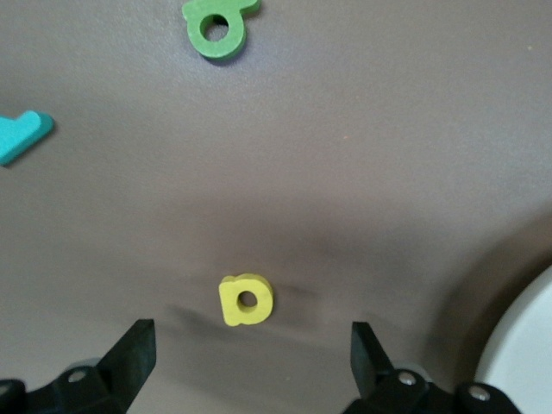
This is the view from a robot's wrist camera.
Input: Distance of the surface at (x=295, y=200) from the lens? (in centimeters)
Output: about 16.0 cm
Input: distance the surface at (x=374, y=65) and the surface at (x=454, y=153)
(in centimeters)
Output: about 5.5 cm
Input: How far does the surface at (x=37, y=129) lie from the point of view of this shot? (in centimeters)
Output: about 14.8 cm
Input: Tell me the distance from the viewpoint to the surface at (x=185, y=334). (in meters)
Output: about 0.174 m
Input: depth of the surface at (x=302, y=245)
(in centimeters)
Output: about 16.4 cm
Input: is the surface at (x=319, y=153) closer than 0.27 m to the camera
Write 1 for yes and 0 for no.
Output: 1
